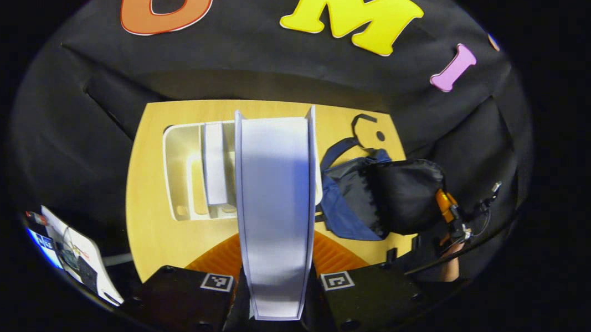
more distant of the spot at (191, 42) / the spot at (301, 234) = The spot at (191, 42).
the spot at (132, 210) depth (from camera) = 32.3 centimetres.
closer one (the spot at (356, 270), the spot at (385, 171)) = The spot at (356, 270).
the spot at (325, 233) z-depth = 50.0 centimetres.
the spot at (138, 80) range from camera = 32.2 centimetres.
est. distance the spot at (301, 234) to the spot at (132, 210) = 52.7 centimetres.
3D dist the spot at (385, 171) to the spot at (191, 42) = 66.0 centimetres.
